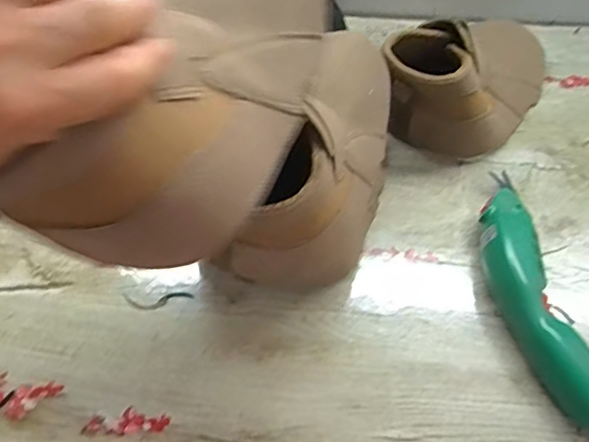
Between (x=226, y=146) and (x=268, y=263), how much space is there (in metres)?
0.14

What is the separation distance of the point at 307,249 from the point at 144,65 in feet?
0.69

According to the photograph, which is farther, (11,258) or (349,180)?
(11,258)

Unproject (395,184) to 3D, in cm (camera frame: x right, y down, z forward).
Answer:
(10.7, -3.9, 58.3)

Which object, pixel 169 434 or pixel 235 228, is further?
pixel 169 434

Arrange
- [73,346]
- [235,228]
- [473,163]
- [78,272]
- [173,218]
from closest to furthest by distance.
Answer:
1. [173,218]
2. [235,228]
3. [73,346]
4. [78,272]
5. [473,163]

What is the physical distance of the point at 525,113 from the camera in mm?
649

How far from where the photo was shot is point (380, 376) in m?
0.46

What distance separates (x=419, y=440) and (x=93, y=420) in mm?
258

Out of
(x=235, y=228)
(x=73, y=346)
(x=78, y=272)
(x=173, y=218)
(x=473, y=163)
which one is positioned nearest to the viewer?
(x=173, y=218)

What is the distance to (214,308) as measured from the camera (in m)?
0.49

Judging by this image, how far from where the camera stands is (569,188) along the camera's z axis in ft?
1.91

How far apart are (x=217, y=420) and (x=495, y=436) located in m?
0.22

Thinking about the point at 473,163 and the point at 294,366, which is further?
the point at 473,163

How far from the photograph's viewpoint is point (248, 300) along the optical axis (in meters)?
0.50

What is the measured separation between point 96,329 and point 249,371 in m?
0.14

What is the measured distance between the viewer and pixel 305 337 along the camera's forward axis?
1.564 ft

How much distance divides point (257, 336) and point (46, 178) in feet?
0.98

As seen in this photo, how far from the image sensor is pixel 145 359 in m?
0.46

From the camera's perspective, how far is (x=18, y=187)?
20.9 centimetres

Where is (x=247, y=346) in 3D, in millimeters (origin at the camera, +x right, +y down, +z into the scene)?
(-41, 109, 471)

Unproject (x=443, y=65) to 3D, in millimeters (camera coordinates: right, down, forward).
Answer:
(152, -159, 564)

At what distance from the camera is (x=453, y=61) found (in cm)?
56.6
